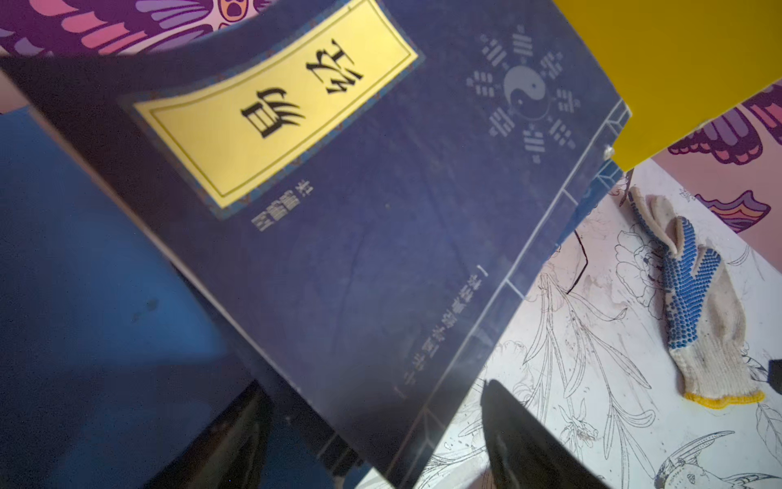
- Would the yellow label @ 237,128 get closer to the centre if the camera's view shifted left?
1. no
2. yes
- 2.
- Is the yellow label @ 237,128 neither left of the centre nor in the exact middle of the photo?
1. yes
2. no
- 2.
